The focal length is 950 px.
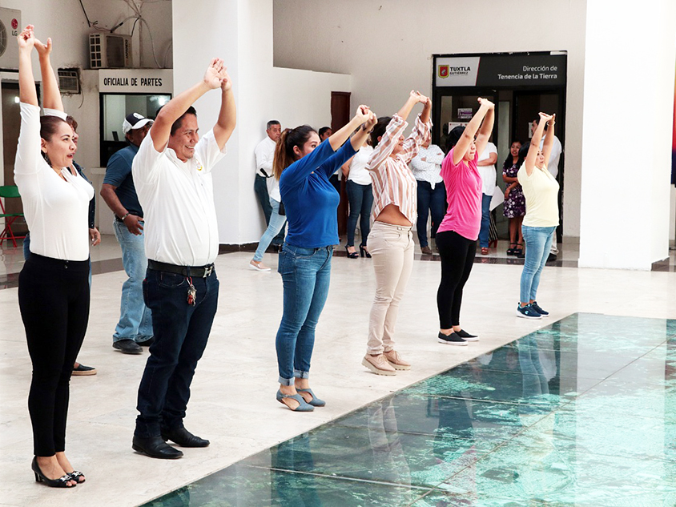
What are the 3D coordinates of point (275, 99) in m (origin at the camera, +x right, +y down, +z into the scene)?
(-0.89, -2.18, 13.41)

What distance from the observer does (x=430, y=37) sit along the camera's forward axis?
49.5 feet

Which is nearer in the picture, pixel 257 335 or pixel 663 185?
pixel 257 335

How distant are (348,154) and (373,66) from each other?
36.9 ft

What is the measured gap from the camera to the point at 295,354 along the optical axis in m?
5.08

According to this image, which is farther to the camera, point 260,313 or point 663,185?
point 663,185

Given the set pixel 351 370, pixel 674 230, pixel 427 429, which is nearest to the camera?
pixel 427 429

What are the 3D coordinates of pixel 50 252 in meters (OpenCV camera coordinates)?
(-1.11, 0.00, 3.65)

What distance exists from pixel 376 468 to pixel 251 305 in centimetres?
445

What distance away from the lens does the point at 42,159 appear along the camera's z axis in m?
3.70

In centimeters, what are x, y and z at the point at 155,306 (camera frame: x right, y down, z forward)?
(-77, 22, 397)

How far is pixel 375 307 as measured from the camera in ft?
18.9

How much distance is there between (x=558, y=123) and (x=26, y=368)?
10177mm

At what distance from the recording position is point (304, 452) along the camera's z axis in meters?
4.26

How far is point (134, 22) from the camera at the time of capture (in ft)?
52.1

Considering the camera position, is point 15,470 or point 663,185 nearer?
point 15,470

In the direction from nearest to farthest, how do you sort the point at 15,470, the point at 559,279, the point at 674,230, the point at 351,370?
the point at 15,470
the point at 351,370
the point at 559,279
the point at 674,230

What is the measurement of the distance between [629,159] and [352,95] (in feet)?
19.7

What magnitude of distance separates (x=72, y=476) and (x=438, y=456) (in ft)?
5.17

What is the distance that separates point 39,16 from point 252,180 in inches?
184

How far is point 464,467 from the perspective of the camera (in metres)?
4.08

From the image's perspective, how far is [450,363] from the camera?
617 centimetres

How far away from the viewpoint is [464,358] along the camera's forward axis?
6.34 m
